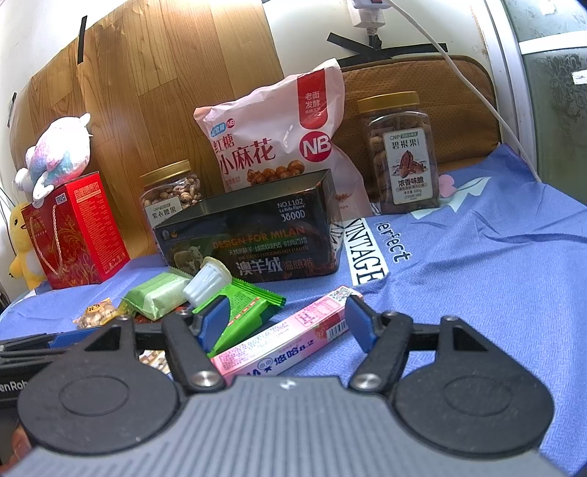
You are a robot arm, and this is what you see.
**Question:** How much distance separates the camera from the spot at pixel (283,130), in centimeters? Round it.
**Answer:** I'd estimate 35 cm.

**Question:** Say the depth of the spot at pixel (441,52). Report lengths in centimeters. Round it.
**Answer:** Its depth is about 24 cm.

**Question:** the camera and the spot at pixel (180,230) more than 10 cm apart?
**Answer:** yes

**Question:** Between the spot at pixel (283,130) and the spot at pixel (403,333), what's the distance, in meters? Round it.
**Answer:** Just about 0.33 m.

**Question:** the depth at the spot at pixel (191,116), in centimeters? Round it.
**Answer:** It's roughly 42 cm from the lens.

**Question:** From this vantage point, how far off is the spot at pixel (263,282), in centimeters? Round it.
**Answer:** The camera is 28 cm from the spot at pixel (263,282).

